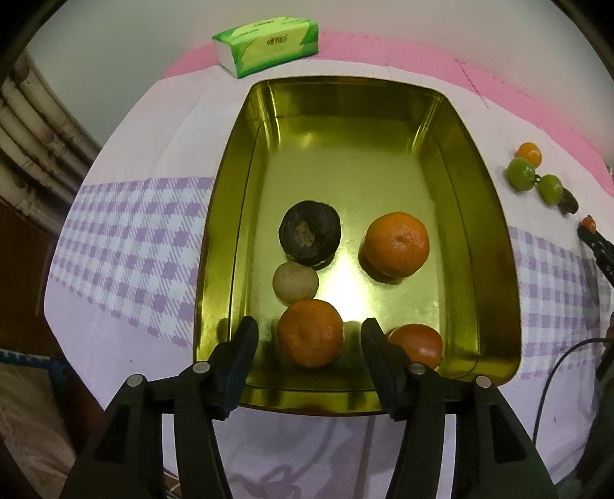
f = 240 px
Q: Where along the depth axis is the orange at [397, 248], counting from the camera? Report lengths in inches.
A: 4.9
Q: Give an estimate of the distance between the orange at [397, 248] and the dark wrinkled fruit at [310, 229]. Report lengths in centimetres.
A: 5.1
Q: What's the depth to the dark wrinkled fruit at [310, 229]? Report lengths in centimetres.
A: 13.5
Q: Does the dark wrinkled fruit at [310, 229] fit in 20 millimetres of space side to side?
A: no
